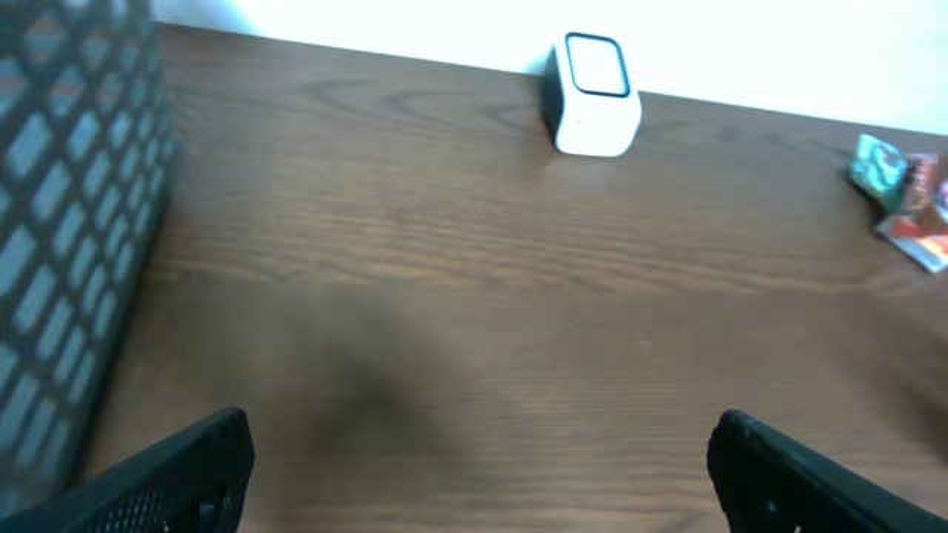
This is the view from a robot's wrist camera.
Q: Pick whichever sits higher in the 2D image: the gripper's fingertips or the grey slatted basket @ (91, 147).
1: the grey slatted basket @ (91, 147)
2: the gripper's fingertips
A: 1
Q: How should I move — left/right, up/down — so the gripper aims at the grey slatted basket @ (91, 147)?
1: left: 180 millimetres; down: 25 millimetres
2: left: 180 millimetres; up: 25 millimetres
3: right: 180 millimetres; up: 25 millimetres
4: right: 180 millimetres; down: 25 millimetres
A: 2
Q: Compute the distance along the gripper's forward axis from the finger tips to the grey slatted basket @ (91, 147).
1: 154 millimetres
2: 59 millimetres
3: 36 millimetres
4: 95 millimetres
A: 1
